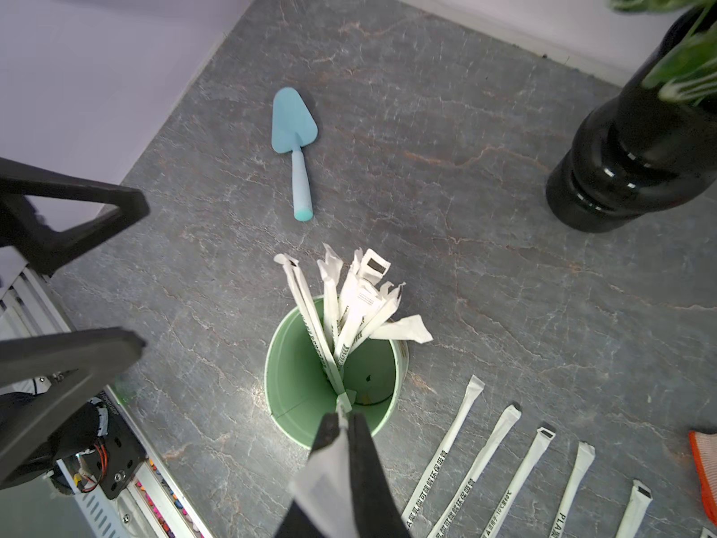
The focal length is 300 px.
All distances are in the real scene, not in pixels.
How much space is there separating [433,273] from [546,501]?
23.6cm

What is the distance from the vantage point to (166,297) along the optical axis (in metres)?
0.441

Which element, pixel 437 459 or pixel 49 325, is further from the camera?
pixel 49 325

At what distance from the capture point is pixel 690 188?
0.253m

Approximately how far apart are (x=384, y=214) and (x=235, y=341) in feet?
0.848

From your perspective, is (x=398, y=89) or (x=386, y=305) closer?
(x=386, y=305)

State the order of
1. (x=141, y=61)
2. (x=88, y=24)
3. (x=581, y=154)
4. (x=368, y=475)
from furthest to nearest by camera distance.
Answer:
(x=141, y=61)
(x=88, y=24)
(x=581, y=154)
(x=368, y=475)

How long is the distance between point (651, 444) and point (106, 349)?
0.440 meters

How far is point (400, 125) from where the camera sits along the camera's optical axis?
0.420 m

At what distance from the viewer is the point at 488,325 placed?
35.4 cm

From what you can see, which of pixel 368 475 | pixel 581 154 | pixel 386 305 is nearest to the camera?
pixel 368 475

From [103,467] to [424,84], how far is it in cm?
66.0

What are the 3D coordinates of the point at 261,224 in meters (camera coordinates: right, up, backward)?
(-0.143, 0.062, -0.433)

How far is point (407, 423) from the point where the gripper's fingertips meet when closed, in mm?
284

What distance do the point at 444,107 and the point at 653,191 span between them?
245mm

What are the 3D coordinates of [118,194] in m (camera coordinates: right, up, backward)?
(-0.137, 0.040, -0.163)

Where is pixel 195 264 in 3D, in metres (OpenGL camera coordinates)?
(-0.247, 0.007, -0.442)

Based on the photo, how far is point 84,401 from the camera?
0.338 feet

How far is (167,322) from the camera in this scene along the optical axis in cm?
43.3

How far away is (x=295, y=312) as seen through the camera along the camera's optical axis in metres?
0.240

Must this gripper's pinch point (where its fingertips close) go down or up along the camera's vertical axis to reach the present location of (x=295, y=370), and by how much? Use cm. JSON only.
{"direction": "down", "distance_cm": 3.5}

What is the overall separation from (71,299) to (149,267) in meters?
0.160

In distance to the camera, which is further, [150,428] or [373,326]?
[150,428]

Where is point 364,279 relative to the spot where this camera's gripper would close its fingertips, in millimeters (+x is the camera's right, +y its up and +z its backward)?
(9, 43, -79)

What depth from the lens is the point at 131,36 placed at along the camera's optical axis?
439mm

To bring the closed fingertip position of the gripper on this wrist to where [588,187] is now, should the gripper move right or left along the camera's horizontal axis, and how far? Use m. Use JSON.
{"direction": "right", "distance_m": 0.212}

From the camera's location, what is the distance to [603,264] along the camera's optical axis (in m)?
0.344
